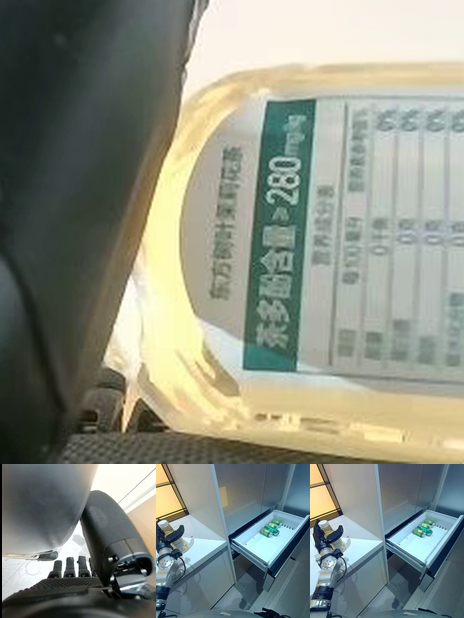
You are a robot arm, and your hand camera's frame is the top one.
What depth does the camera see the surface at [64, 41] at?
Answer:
Approximately 61 mm
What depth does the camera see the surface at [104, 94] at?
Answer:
Approximately 64 mm
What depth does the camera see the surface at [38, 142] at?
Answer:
Approximately 57 mm
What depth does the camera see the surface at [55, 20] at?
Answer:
Approximately 61 mm
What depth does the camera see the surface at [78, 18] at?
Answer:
Approximately 63 mm
